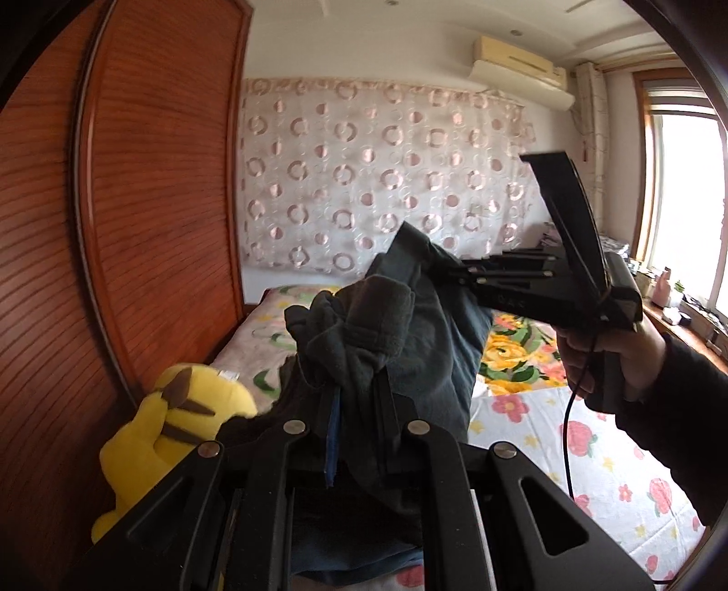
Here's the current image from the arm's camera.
Measure how far the spot at (341, 205) and the spot at (139, 401) are from each other. Answer in metres. Roughly is fine. Number only.
1.6
Measure how far the spot at (277, 271) and the spot at (282, 207) are from each other. Answer in metres. Roughly is fine. Number only.
0.5
Measure how far the spot at (440, 439) and the spot at (467, 77) are from each other. Answer in metres. Roughly is fine. Number only.
2.2
how far away is the spot at (467, 77) from the camera in this shot
Answer in metres. Roughly is fine. Number only.
1.3
